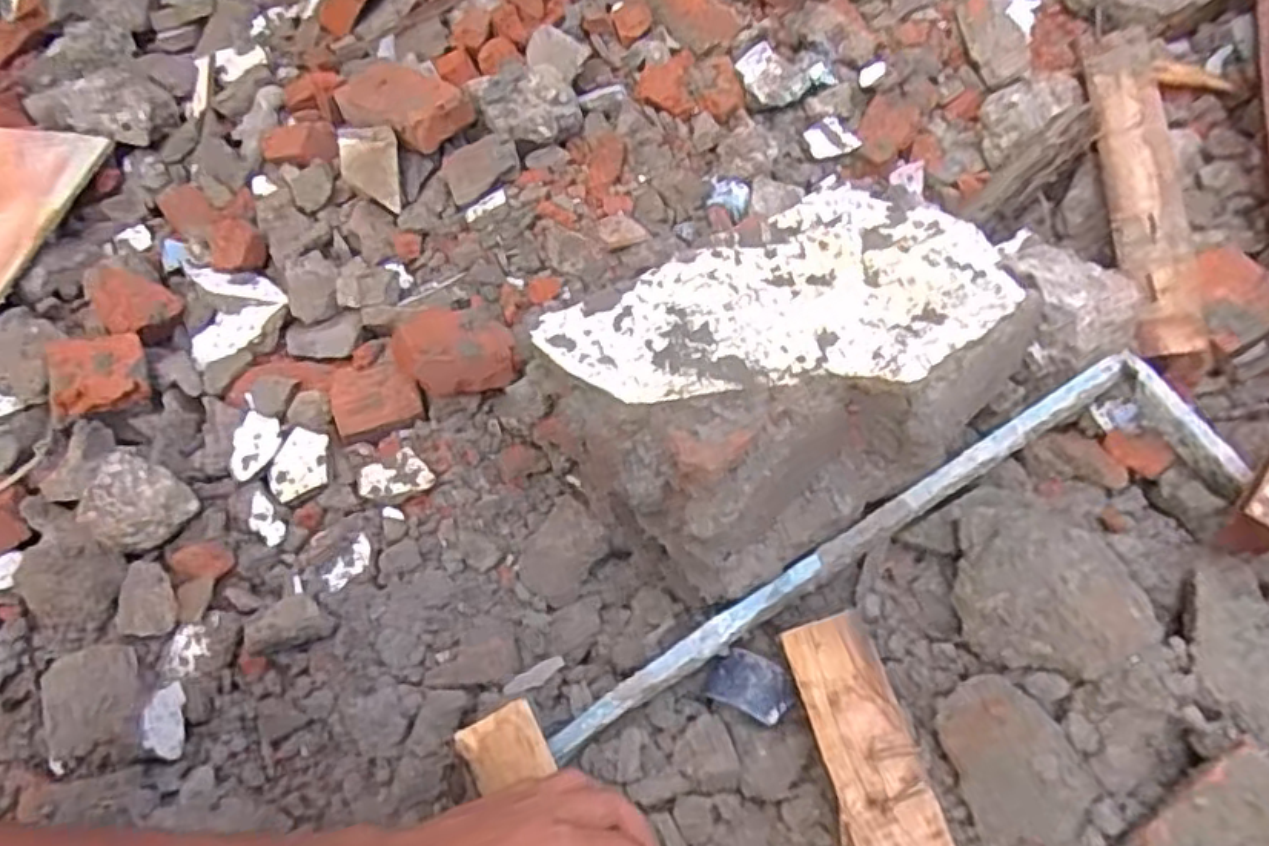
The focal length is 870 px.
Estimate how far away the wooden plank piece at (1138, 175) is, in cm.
80.7
